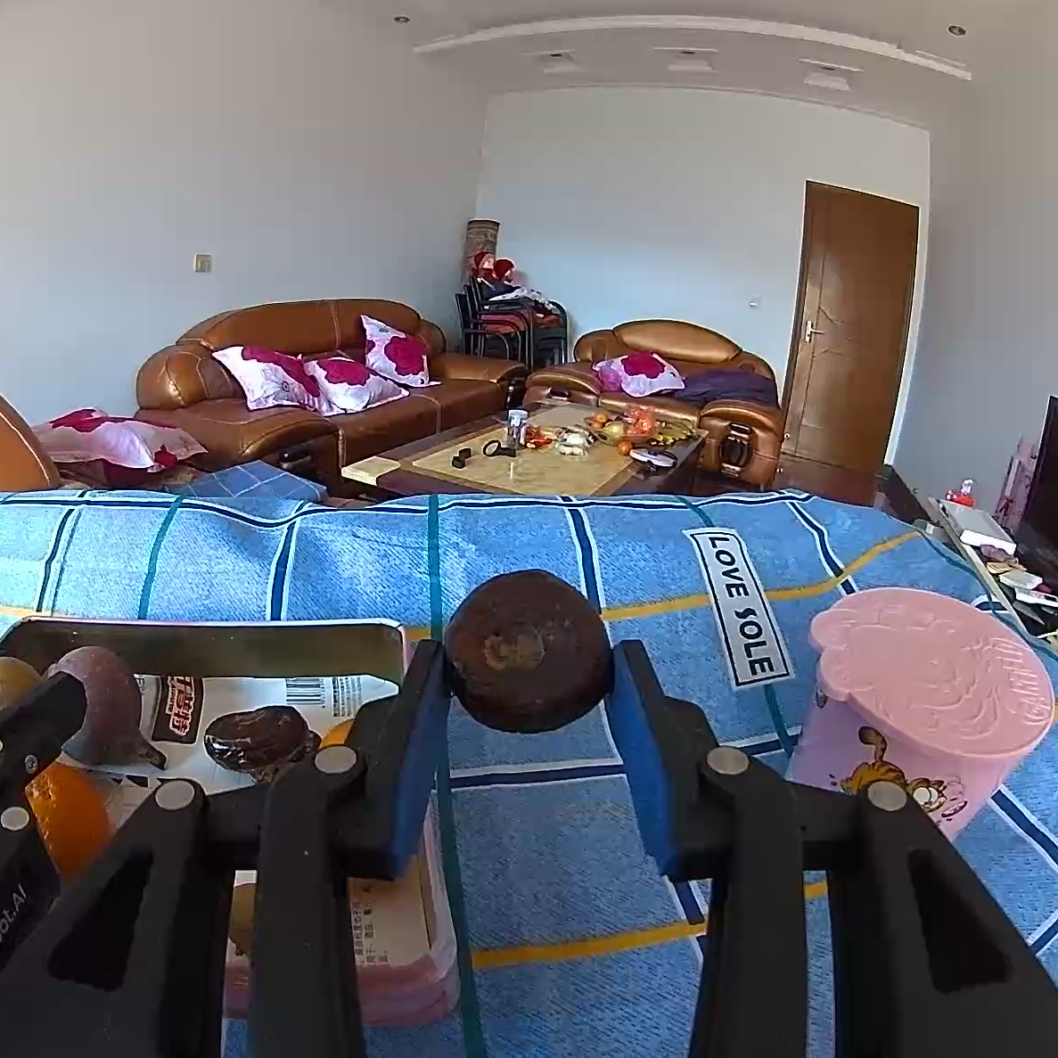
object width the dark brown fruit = 1.3 in
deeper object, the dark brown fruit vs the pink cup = the pink cup
